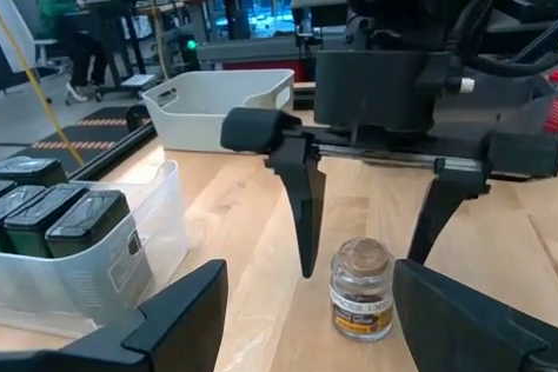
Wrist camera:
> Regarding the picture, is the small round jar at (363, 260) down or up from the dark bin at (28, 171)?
down
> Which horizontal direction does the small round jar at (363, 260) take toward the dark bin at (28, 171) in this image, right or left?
left
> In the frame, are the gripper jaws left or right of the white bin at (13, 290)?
right
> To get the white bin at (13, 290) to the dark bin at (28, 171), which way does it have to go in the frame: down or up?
up
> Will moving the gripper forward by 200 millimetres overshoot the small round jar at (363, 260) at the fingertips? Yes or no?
yes
